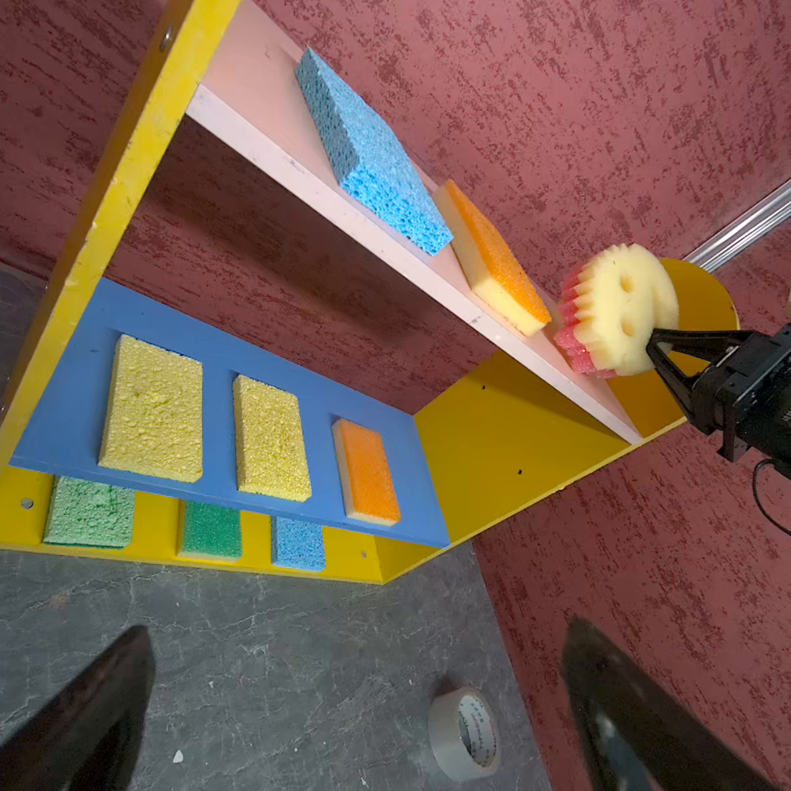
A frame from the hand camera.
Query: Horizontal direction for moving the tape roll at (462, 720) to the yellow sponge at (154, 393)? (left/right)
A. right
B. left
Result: B
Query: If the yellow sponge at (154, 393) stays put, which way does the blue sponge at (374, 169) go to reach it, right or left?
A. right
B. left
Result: B
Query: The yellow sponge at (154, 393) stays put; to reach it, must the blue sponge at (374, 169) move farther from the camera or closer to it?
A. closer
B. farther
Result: B
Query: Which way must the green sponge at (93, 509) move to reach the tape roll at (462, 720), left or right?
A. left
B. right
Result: B
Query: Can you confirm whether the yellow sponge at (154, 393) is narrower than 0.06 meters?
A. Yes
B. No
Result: B
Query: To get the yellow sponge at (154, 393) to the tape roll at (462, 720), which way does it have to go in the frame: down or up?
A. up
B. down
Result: B
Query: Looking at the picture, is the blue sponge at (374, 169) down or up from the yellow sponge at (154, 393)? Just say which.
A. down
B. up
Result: B
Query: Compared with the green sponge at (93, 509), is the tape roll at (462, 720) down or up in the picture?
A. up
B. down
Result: B
